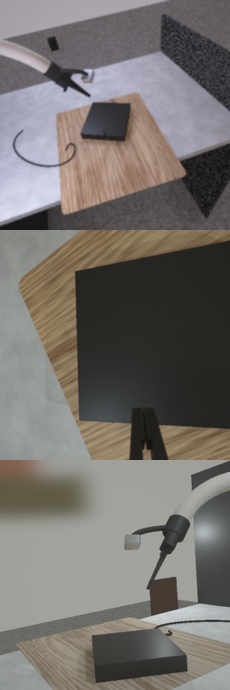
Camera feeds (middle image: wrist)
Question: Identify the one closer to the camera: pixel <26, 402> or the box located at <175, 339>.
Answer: The box located at <175, 339>.

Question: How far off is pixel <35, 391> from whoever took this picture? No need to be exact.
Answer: 32 centimeters.

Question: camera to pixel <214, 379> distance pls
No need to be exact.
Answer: 20 centimeters.

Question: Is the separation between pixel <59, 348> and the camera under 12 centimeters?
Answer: Nope.

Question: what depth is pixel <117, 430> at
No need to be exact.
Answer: 27 centimeters.

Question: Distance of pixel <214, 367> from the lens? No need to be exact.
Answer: 20 centimeters.

